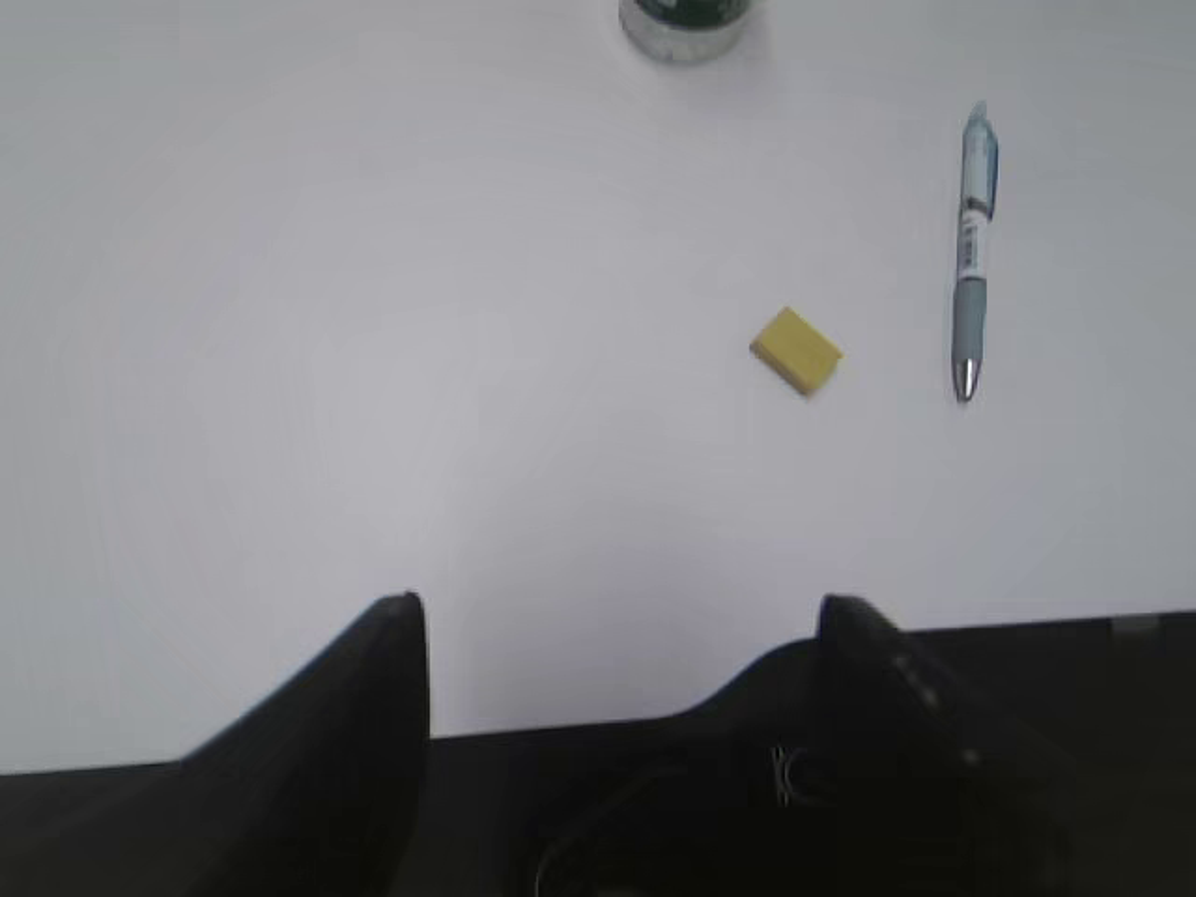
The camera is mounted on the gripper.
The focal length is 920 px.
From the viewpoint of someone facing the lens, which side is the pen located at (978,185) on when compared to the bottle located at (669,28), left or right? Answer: left
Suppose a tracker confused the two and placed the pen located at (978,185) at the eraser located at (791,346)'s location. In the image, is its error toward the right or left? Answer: left
